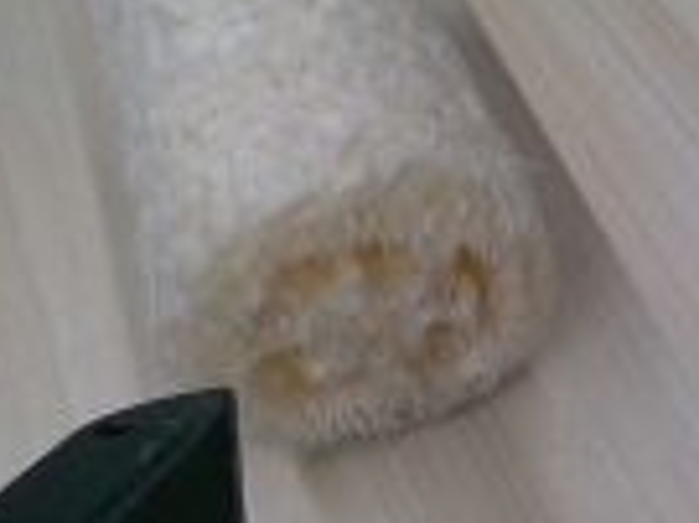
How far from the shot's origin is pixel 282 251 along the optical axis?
12.7cm

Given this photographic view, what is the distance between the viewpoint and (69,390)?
17.9 centimetres

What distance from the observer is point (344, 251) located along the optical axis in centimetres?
13.1

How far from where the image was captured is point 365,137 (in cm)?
12.8

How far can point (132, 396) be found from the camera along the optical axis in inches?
6.90

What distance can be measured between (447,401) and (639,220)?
43 mm

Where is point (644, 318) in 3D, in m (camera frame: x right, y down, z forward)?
(0.043, 0.008, 0.161)

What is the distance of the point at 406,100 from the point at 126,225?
0.075 meters

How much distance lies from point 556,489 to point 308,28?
2.64 inches

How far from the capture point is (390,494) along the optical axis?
15.5cm

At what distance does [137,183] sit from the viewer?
143 mm

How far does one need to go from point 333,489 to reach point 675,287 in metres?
0.057

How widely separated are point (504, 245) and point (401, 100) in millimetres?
21

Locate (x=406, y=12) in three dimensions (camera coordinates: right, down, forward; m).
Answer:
(0.008, -0.032, 0.150)

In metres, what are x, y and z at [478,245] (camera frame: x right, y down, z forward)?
(0.016, -0.002, 0.136)

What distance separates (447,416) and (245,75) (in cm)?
5.5

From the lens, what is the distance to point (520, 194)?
135mm

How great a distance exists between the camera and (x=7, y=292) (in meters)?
0.193
